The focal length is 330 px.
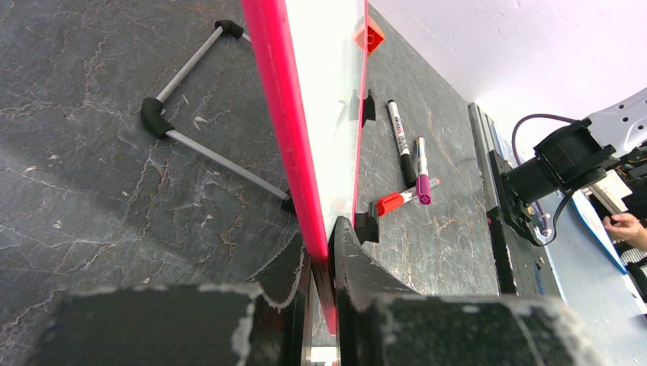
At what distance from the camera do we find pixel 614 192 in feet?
4.232

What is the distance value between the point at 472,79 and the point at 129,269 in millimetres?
796

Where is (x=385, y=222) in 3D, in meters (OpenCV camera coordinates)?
(0.050, 0.033, 0.291)

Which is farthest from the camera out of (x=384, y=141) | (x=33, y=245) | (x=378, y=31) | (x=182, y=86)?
(x=378, y=31)

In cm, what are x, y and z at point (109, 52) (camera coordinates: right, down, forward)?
(-13.5, -8.2, 20.1)

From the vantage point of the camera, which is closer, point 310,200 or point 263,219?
point 310,200

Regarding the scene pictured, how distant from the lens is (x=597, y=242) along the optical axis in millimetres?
828

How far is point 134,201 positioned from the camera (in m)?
0.163

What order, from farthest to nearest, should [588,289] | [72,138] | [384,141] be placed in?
[588,289], [384,141], [72,138]

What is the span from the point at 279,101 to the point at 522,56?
0.817 m

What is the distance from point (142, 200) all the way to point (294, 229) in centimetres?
9.2

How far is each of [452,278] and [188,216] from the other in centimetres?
24.4

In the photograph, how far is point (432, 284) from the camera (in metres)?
0.285

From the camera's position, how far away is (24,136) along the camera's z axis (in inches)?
5.82

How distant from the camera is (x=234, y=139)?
0.229m

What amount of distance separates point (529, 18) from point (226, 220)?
74.8cm

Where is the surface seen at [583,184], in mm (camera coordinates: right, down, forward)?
(362, 0, 466)

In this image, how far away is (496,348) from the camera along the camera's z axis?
0.099 ft

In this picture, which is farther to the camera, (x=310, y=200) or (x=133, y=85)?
(x=133, y=85)

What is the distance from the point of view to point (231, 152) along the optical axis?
221mm

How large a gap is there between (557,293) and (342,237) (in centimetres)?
48.1

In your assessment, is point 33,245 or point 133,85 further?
point 133,85

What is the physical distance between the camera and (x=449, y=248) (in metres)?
0.338
